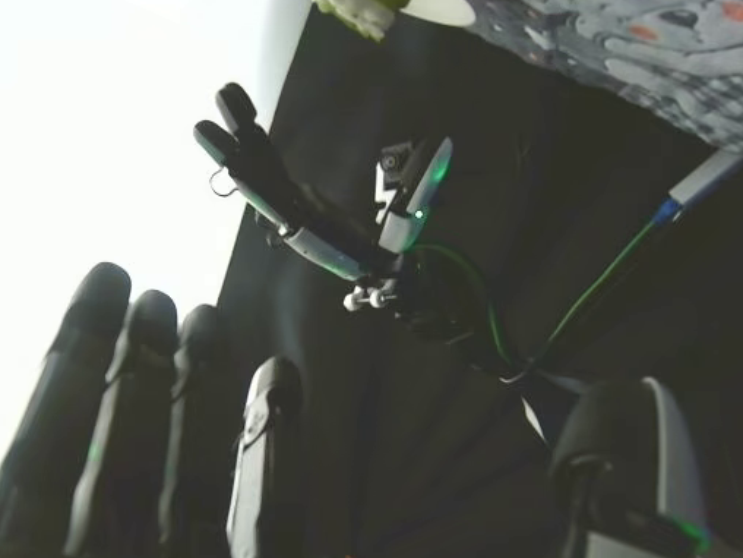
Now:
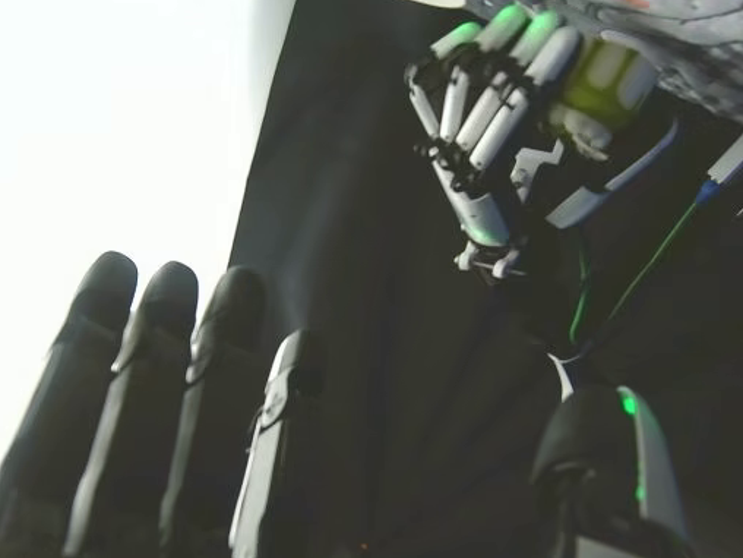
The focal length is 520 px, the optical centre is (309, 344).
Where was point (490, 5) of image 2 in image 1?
[499, 30]
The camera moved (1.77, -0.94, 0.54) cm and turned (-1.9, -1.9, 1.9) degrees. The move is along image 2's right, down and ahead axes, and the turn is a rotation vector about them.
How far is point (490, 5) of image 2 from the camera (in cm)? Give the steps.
Match in image 1: (499, 30)
Lens distortion: too large to triangulate
Estimated depth ≈ 39.4 cm
